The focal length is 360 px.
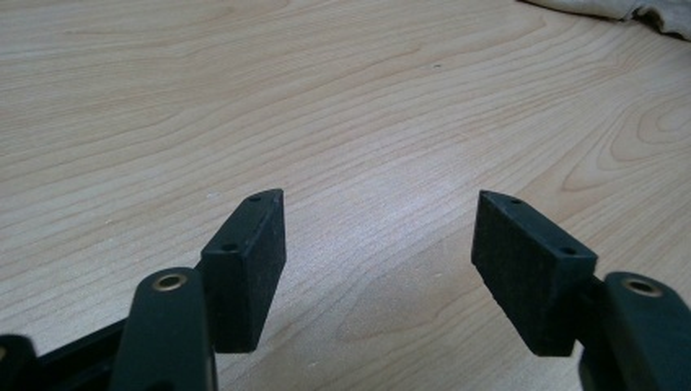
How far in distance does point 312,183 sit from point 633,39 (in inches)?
11.82

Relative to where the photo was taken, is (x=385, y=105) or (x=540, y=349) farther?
(x=385, y=105)

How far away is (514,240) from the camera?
0.267ft

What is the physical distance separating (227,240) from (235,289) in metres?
0.010

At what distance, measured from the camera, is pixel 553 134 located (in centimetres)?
19.5

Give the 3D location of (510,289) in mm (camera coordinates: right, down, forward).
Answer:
(39, 22, 84)

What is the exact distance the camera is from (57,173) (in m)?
0.144

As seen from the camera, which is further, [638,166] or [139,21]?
[139,21]

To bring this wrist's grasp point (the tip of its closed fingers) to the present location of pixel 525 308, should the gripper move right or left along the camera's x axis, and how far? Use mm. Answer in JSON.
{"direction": "right", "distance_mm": 30}

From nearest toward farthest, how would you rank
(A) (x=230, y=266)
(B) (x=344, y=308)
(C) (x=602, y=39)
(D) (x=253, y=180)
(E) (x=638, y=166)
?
(A) (x=230, y=266), (B) (x=344, y=308), (D) (x=253, y=180), (E) (x=638, y=166), (C) (x=602, y=39)

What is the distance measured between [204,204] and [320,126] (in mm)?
69

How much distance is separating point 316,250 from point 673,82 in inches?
11.14

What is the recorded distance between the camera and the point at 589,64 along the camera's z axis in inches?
9.84

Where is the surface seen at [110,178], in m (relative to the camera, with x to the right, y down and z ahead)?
(-0.098, -0.007, 0.146)

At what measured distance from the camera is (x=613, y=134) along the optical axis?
201mm

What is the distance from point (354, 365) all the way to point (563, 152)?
0.156m

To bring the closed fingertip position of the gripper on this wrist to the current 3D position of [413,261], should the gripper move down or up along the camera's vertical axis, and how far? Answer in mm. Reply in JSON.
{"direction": "down", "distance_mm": 18}

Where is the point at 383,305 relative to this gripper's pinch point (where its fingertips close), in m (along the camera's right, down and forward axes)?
(0.004, 0.031, 0.012)

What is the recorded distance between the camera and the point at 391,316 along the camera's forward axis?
0.405 ft

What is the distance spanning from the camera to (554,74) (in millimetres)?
236

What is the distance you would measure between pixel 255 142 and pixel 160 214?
0.053 meters

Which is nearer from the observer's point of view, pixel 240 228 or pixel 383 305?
pixel 240 228

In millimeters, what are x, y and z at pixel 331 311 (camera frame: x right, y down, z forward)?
(-5, 40, 122)

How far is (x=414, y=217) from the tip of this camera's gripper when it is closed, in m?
0.042

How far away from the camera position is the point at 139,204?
0.459 feet

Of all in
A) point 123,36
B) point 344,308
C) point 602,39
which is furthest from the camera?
point 602,39

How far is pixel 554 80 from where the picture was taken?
0.230m
